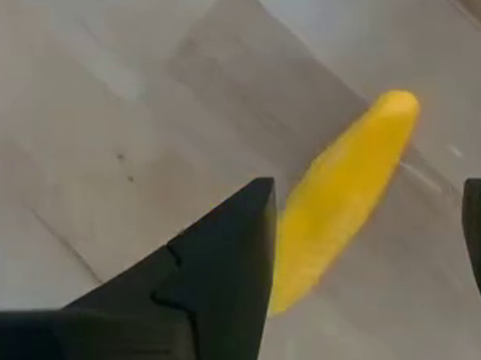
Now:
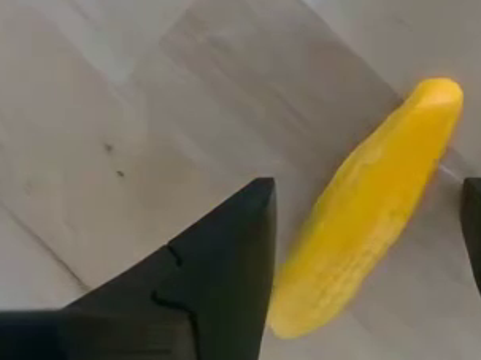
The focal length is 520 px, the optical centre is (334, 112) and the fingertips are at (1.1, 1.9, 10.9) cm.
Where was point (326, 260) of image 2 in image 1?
[297, 246]
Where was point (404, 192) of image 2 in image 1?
[367, 186]
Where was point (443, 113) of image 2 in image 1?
[402, 119]
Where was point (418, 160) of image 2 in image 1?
[381, 159]
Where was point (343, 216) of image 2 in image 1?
[314, 207]
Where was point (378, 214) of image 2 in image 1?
[345, 206]
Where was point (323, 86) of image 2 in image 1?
[300, 96]
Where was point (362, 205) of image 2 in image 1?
[331, 198]
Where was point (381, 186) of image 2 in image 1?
[348, 181]
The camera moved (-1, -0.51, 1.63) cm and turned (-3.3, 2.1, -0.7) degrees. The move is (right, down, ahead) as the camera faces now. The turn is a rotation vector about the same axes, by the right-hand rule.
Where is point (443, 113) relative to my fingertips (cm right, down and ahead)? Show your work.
Same point in image 1: (402, 119)
Lens distortion: small
Corrected for the turn = (402, 119) rotated by (3.3, -2.1, 0.7) degrees = (383, 90)
Disparity in x = 383 − 443 = -60 px
Pixels from centre = 383 − 334 = 49 px
Depth = (focal length × move right − pixels from centre × move ahead) ÷ disparity = (520 × (-1) − 49 × 1.63) ÷ (-60) = (-520 − 79.87) ÷ (-60) = -599.87 ÷ (-60) = 10.0 cm
Right of the camera = (x − centre x) × depth ÷ focal length = (443 − 334) × 10.0 ÷ 520 = 2.1 cm
Down from the camera = (y − centre y) × depth ÷ focal length = (113 − 112) × 10.0 ÷ 520 = 0.0 cm
Offset = (right, down, depth) − fingertips = (2.1, 0.0, 10.0) − (1.1, 1.9, 10.9) = (1.0, -1.9, -0.9) cm
Would the fingertips close on that exact spot? no
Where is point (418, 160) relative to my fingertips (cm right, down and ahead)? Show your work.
Same point in image 1: (381, 159)
Lens distortion: small
Corrected for the turn = (381, 159) rotated by (3.3, -2.1, 0.7) degrees = (361, 129)
Disparity in x = 361 − 418 = -57 px
Pixels from centre = 361 − 334 = 27 px
Depth = (focal length × move right − pixels from centre × move ahead) ÷ disparity = (520 × (-1) − 27 × 1.63) ÷ (-57) = (-520 − 44.01) ÷ (-57) = -564.01 ÷ (-57) = 9.9 cm
Right of the camera = (x − centre x) × depth ÷ focal length = (418 − 334) × 9.9 ÷ 520 = 1.6 cm
Down from the camera = (y − centre y) × depth ÷ focal length = (160 − 112) × 9.9 ÷ 520 = 0.9 cm
Offset = (right, down, depth) − fingertips = (1.6, 0.9, 9.9) − (1.1, 1.9, 10.9) = (0.5, -1.0, -1.0) cm
Would the fingertips close on that exact spot? maybe
